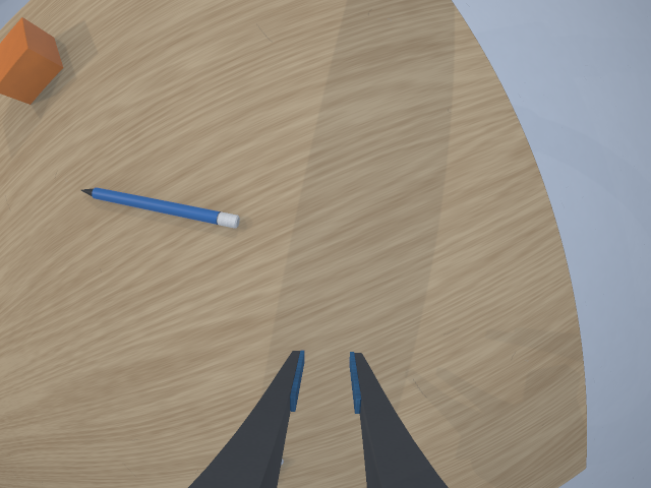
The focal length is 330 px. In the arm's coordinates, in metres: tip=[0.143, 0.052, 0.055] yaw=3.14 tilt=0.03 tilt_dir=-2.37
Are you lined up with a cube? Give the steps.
Cube: pixel (27, 61)
Where the gripper would land: (326, 300)
Gap right in the image ≈ -0.257 m
Gap up in the image ≈ 0.187 m
Image right, in the arm's axes = (cos(yaw), sin(yaw)) = (cos(3.14), sin(3.14)) = (-1.000, 0.002)
Image up, in the arm's axes = (-sin(yaw), cos(yaw)) = (-0.002, -1.000)
Move = gap right * image right + gap up * image up = -0.257 * (-1.000, 0.002) + 0.187 * (-0.002, -1.000) = (0.257, -0.188) m
Target = tip + move = (0.143, 0.052) + (0.257, -0.188) = (0.400, -0.136) m
Distance to move = sqrt(0.257^2 + (-0.188)^2) = 0.318 m
Lined up (within 0.02 m)? 0.318 >= 0.02, so no
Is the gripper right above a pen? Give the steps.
Pen: pixel (165, 206)
Where the gripper would land: (326, 300)
Gap right in the image ≈ -0.112 m
Gap up in the image ≈ 0.060 m
Image right, in the arm's axes = (cos(yaw), sin(yaw)) = (cos(3.14), sin(3.14)) = (-1.000, 0.002)
Image up, in the arm's axes = (-sin(yaw), cos(yaw)) = (-0.002, -1.000)
Move = gap right * image right + gap up * image up = -0.112 * (-1.000, 0.002) + 0.060 * (-0.002, -1.000) = (0.112, -0.060) m
Target = tip + move = (0.143, 0.052) + (0.112, -0.060) = (0.255, -0.008) m
Distance to move = sqrt(0.112^2 + (-0.060)^2) = 0.127 m
Lined up (within 0.02 m)? 0.127 >= 0.02, so no
